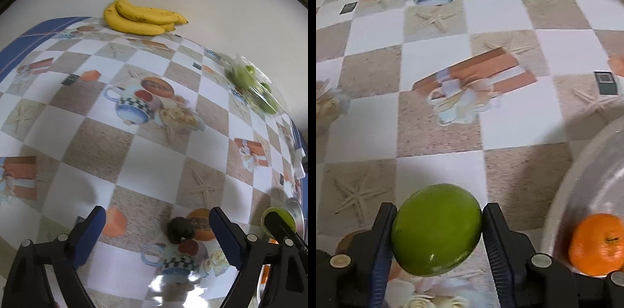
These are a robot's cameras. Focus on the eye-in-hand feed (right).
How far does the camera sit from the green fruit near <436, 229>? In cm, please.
About 9.7 centimetres.
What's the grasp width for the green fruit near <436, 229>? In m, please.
About 0.036 metres.
